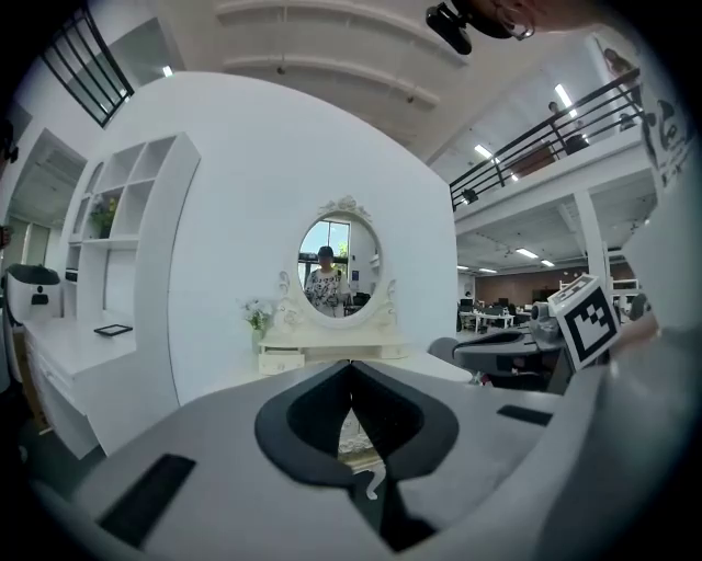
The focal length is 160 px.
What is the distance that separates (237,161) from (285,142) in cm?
31.4

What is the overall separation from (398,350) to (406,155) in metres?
1.397

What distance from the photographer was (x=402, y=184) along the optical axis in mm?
1029

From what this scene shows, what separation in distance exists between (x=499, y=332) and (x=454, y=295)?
3.635 ft

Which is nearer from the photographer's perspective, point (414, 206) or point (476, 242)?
point (414, 206)

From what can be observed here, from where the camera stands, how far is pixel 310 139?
854 mm

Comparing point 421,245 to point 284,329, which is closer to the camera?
point 284,329

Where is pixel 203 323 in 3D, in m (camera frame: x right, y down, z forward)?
(-0.758, 0.221, 0.679)

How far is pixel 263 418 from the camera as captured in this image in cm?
4.8

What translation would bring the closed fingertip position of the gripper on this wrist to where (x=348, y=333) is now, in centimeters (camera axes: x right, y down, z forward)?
(-1.8, 22.1, 73.0)

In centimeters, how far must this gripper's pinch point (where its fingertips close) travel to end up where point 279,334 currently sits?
75.7

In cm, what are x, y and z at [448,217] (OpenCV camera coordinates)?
(78.4, -51.2, 116.9)

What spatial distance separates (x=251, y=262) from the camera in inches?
29.98

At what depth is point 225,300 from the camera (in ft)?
2.368

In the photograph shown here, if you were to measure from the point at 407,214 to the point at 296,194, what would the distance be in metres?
0.694

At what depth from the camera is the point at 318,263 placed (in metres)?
0.845

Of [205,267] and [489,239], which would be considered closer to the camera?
[205,267]

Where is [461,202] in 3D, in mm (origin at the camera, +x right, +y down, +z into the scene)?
(2484, -1774, 3101)

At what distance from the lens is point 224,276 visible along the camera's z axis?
72.3 cm

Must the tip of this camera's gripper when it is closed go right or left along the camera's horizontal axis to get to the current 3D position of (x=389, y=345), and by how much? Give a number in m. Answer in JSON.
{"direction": "right", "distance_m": 0.188}

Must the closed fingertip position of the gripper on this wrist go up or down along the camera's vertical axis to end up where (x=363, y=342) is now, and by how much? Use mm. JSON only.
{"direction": "down", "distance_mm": 243}

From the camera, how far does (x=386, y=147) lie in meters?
1.031

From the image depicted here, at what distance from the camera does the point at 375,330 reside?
2.890 ft

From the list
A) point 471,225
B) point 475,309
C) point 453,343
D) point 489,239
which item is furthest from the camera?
point 475,309

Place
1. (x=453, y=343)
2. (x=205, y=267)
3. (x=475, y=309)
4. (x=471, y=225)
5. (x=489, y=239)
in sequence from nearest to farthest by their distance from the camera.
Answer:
(x=205, y=267)
(x=453, y=343)
(x=471, y=225)
(x=489, y=239)
(x=475, y=309)

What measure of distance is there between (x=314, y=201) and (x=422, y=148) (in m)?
4.830

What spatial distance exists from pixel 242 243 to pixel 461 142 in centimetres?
561.1
